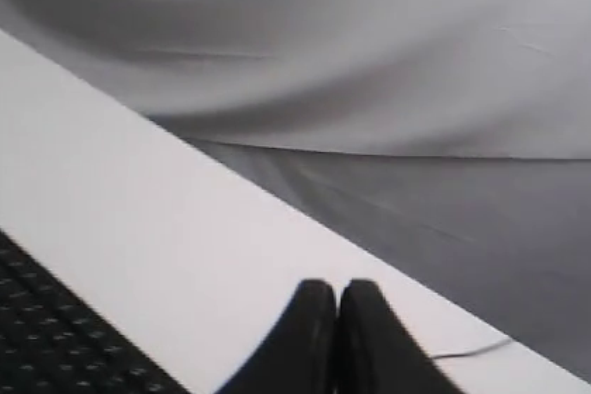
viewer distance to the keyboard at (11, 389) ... 44 cm
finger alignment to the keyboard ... 20 cm left / 21 cm down
